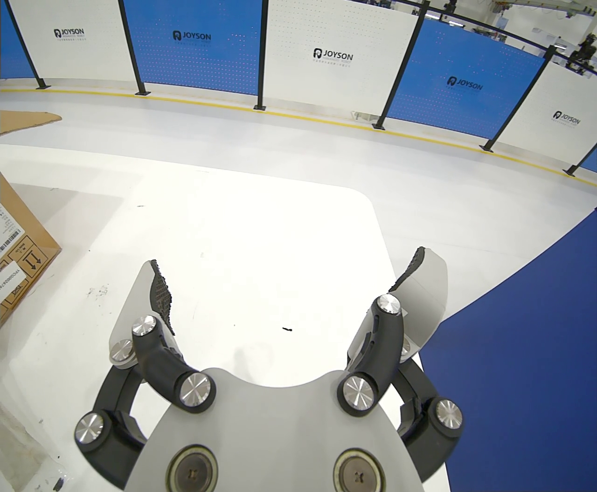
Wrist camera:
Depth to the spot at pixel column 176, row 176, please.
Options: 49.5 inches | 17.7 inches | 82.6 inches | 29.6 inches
17.7 inches
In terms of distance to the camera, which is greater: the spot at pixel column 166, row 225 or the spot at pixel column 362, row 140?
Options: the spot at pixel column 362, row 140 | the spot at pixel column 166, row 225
the spot at pixel column 362, row 140
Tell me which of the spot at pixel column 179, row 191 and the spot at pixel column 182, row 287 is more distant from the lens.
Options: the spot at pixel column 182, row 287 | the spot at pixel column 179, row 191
the spot at pixel column 179, row 191
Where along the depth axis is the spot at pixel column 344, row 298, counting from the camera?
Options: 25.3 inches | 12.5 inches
12.5 inches
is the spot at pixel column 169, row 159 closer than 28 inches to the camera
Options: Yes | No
No
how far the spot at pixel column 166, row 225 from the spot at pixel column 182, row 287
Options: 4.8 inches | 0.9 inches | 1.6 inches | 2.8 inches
4.8 inches
